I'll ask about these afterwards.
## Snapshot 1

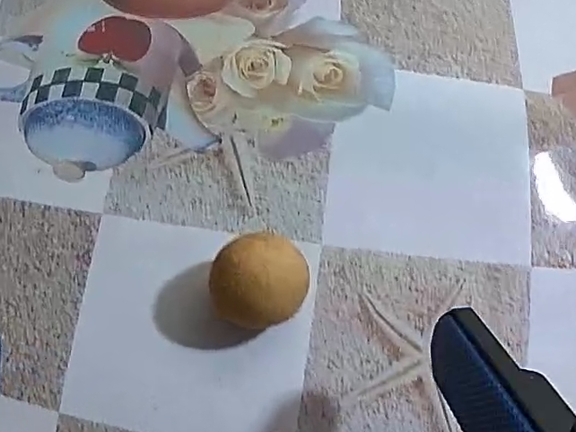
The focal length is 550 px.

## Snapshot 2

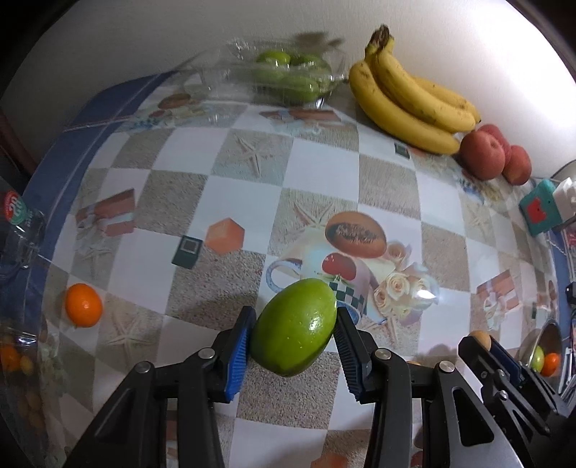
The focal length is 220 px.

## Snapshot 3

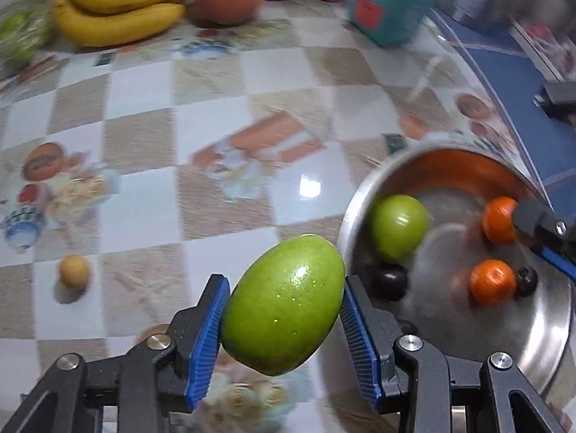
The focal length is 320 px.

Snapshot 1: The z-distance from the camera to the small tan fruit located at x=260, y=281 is 5in.
